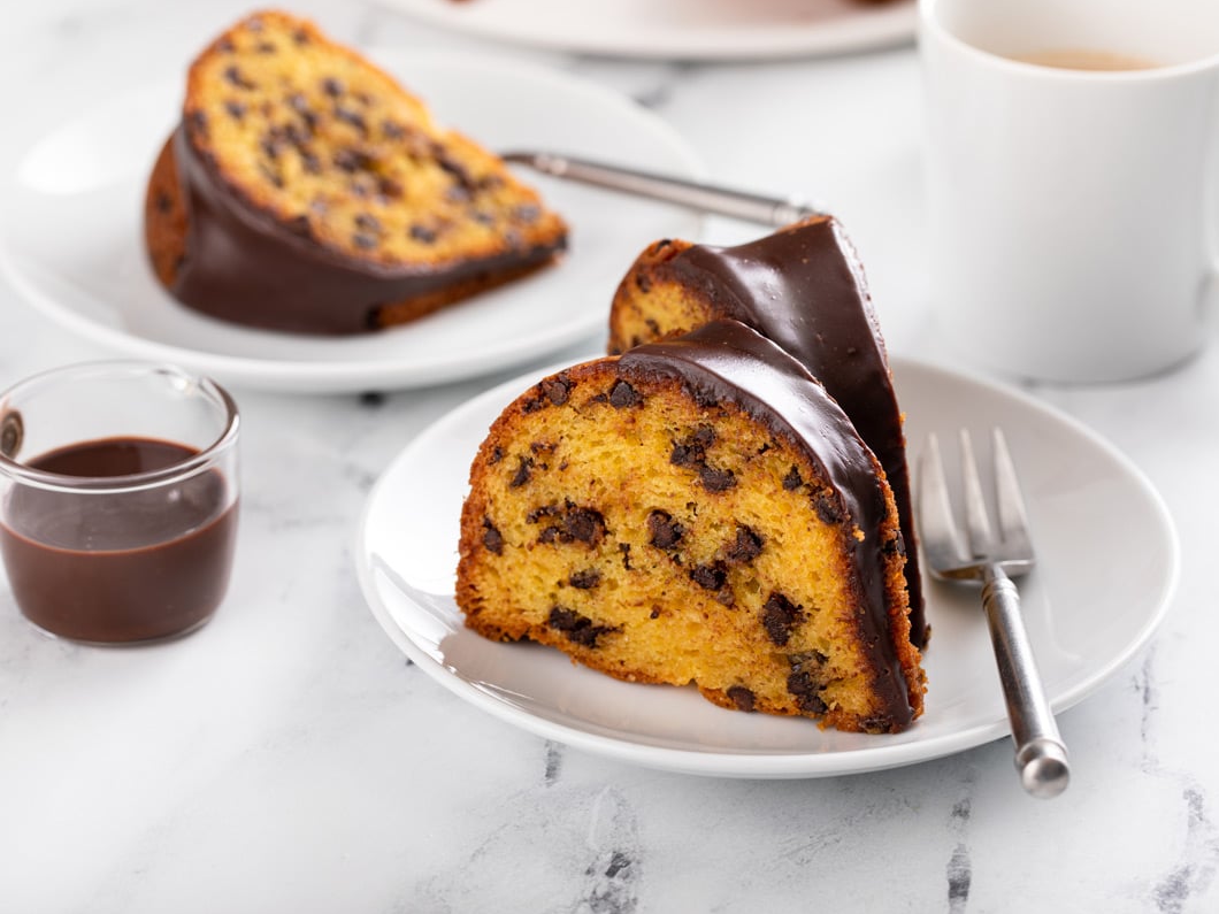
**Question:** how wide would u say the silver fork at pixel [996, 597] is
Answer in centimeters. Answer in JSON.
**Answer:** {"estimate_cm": 2.1}

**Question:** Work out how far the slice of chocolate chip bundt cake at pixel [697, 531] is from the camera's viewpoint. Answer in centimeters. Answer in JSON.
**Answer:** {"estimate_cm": 50.0}

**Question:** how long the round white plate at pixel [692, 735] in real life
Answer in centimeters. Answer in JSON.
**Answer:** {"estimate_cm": 17.3}

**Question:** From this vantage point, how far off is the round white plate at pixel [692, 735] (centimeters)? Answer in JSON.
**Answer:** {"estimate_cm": 49.8}

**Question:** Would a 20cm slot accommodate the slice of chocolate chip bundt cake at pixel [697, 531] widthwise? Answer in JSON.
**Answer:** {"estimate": true}

